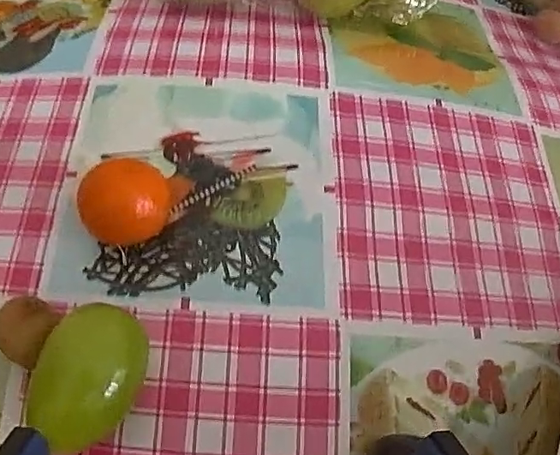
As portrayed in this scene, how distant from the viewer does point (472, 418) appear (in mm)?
193

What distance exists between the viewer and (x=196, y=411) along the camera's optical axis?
0.596ft

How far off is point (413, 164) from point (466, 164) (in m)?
0.031

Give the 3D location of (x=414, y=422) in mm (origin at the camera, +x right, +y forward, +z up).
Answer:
(53, 189, -74)

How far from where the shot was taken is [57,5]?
293mm

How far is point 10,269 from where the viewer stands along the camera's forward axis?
0.200 m

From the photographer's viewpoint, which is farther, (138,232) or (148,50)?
(148,50)

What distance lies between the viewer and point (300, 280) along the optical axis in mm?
214

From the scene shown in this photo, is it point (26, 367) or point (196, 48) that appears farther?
point (196, 48)

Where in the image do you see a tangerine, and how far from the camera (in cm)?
(125, 200), 19.2 cm

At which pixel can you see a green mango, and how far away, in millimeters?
[88, 378], 152 millimeters

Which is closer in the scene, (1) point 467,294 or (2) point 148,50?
(1) point 467,294

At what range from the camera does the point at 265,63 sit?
27.2 centimetres

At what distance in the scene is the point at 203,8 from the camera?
302mm

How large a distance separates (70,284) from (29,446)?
117mm

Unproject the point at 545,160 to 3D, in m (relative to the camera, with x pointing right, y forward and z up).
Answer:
(0.150, 0.269, 0.041)

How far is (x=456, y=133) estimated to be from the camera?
0.879 feet

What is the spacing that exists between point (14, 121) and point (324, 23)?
0.602 ft

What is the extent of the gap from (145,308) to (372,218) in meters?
0.106
